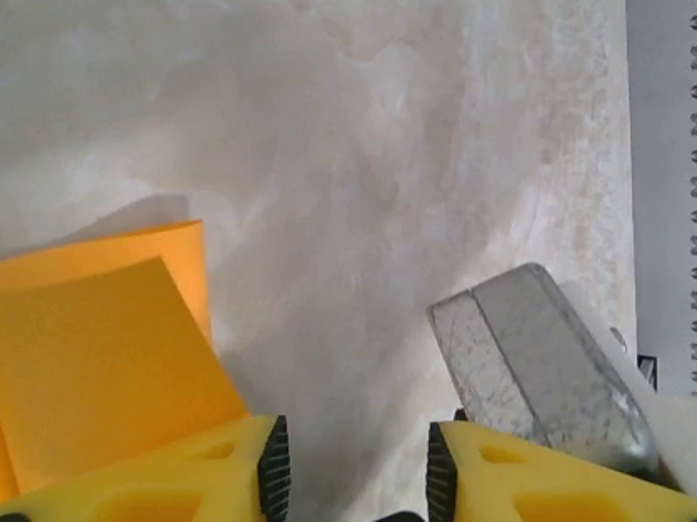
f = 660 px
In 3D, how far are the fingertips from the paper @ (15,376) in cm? 5.4
